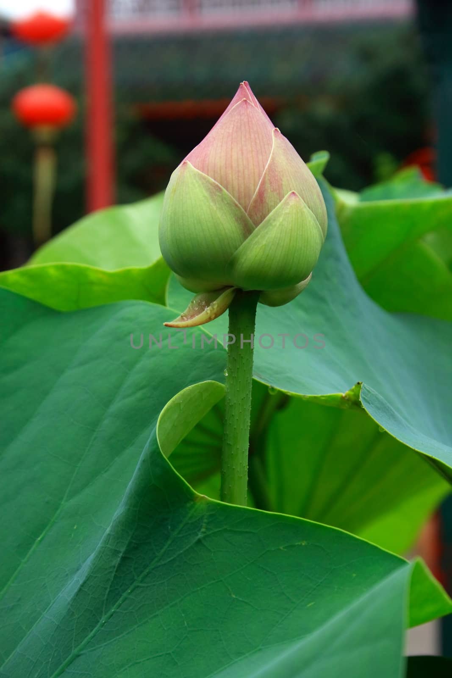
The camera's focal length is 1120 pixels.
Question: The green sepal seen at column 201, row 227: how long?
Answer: ~0.059 m

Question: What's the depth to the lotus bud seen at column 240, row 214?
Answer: ~0.514 m

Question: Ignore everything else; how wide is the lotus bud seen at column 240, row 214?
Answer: ~0.076 m

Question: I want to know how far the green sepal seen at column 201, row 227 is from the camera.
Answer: ~0.512 m

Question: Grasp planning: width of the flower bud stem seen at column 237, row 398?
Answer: ~0.012 m

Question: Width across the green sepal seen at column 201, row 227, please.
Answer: ~0.042 m

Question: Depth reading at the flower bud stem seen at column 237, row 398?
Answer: ~0.545 m

